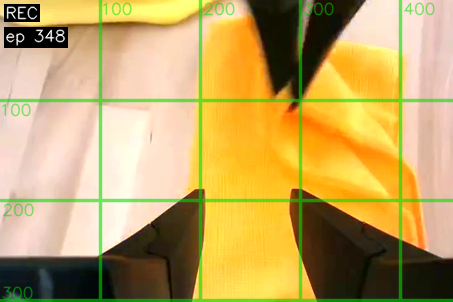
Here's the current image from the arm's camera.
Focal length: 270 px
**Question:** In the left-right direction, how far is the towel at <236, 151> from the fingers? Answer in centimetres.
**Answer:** Left 0.4 cm

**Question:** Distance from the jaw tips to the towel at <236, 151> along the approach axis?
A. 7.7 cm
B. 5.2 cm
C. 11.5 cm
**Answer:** A.

